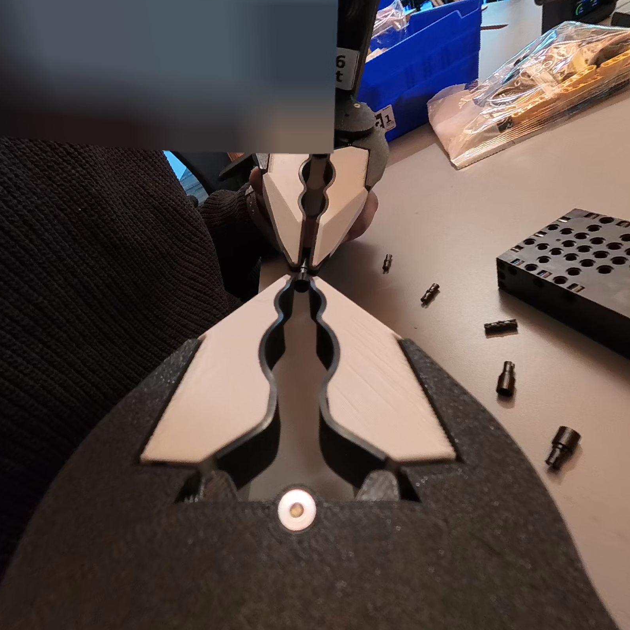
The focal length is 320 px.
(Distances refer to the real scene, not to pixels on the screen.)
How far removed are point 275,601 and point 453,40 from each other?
0.527m

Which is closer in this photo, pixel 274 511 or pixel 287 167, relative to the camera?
pixel 274 511

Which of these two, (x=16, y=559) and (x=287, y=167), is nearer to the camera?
(x=16, y=559)

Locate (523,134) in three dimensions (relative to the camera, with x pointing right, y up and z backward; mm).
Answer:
(202, 176, -311)

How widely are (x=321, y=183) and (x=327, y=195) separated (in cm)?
5.9

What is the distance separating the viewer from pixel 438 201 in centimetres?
30.1

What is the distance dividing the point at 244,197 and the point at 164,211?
0.291 feet

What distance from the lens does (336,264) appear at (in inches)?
11.72

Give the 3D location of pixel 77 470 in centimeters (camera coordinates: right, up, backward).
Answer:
(-4.6, -3.0, -6.1)

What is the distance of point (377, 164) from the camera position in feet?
0.659

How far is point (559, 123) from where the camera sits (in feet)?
1.008

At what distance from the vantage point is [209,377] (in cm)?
8.2

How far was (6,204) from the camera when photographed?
15.7 centimetres

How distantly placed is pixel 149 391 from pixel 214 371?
0.052 ft

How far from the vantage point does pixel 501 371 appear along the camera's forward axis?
167 mm

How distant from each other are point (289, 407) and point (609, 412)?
15.7 centimetres

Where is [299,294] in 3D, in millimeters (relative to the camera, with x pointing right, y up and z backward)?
(-15, 20, -290)

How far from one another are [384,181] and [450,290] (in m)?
0.211

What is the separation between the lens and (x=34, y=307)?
162 millimetres

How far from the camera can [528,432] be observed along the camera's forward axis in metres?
0.144
